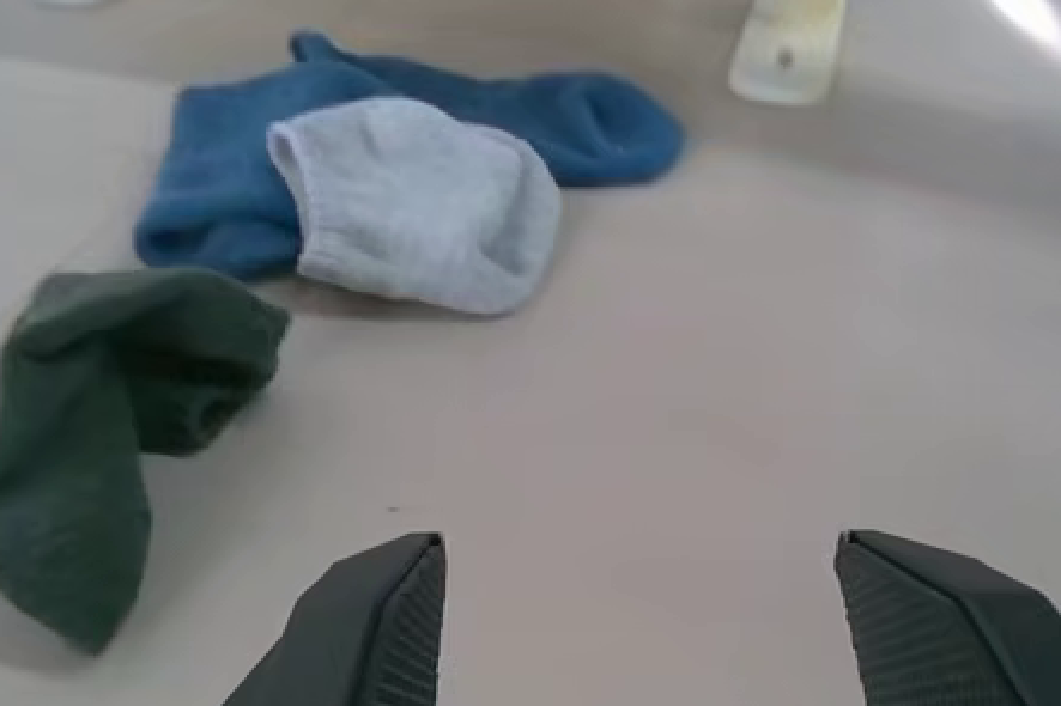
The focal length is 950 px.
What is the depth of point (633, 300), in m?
0.31
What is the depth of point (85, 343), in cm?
24.4
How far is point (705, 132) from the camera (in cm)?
39.5
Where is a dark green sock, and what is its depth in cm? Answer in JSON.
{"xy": [125, 364], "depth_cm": 25.1}
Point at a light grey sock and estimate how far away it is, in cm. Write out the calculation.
Pixel: (427, 207)
Edge pixels: (286, 177), (557, 228)
Size in the image = √((557 − 286)² + (228 − 177)²) = 276 px
Actual size ≈ 9.3 cm
Depth = focal length × actual size ÷ size in the image = 950 × 9.3 ÷ 276 = 32.0 cm
